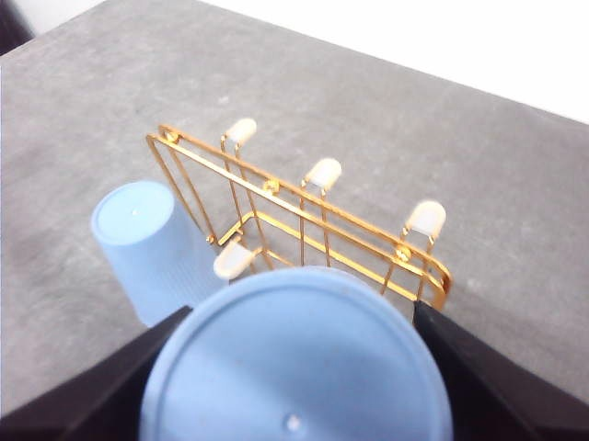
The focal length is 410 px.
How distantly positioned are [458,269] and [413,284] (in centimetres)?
4.7

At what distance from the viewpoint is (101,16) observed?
0.770 meters

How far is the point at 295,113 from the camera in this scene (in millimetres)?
558

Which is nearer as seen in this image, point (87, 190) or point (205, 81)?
point (87, 190)

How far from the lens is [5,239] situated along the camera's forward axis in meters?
0.468

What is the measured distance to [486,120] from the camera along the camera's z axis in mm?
515

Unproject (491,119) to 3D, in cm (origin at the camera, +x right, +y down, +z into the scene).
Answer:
(23.3, -12.3, 51.5)

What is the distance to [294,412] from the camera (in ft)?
0.227

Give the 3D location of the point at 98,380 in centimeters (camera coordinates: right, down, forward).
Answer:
(-4.0, 3.1, 8.1)

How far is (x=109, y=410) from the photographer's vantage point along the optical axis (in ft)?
0.250

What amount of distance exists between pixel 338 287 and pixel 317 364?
14mm

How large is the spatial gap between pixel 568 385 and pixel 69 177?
0.565m

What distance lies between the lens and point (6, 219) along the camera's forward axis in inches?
19.17

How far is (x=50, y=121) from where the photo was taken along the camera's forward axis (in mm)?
593

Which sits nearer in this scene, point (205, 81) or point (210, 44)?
point (205, 81)

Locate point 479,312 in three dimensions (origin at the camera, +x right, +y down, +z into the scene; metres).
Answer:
(0.157, 0.083, 0.372)

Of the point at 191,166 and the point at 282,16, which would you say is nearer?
the point at 191,166

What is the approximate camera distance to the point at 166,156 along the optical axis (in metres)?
0.527

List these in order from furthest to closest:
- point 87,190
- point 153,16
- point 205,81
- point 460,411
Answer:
point 153,16 > point 205,81 > point 87,190 > point 460,411

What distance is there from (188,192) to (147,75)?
26.7 cm

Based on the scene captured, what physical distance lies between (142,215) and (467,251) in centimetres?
30.1

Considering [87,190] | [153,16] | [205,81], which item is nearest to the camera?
[87,190]

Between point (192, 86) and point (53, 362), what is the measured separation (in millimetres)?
408
